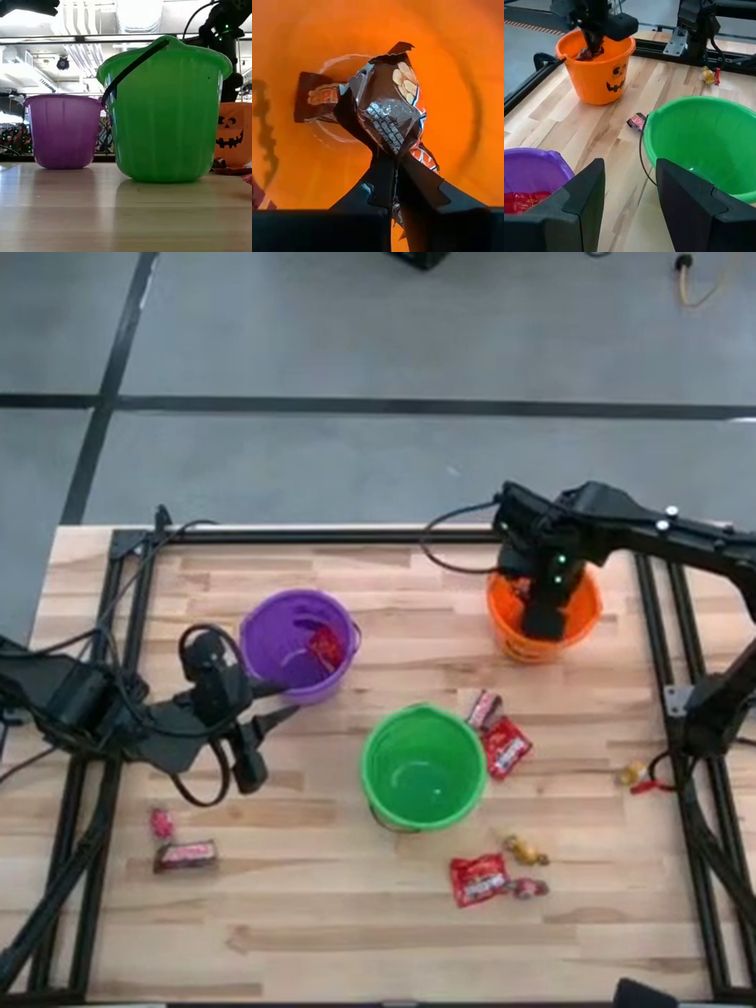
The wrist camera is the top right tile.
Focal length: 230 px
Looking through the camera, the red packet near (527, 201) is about 0.313 m away.
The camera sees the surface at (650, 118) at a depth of 0.310 m.
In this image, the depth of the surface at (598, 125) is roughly 0.488 m.
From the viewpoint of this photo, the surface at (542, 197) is 0.313 m away.
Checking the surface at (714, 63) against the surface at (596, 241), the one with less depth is the surface at (596, 241).
